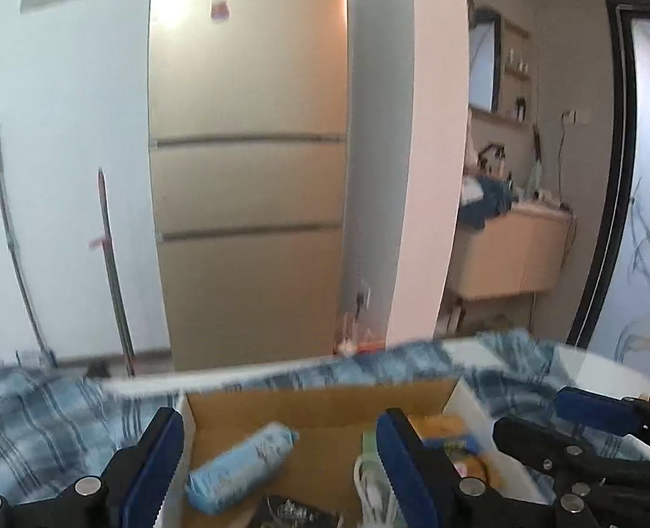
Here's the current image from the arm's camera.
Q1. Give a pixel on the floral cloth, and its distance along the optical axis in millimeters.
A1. This image doesn't seem to have a floral cloth in it.

Q2. How far does the surface at column 318, row 233 lie from the point of view of this shot?
A2. The camera's distance to the surface at column 318, row 233 comes out to 1026 mm.

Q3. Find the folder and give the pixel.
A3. The camera can't see the folder from here.

Q4. Point to a cardboard box, then give the depth in millimeters.
A4. column 317, row 420, 281 mm

Q5. How far is the surface at column 91, row 315 away from the surface at column 49, row 193?
A5. The straight-line distance between the surface at column 91, row 315 and the surface at column 49, row 193 is 564 mm.

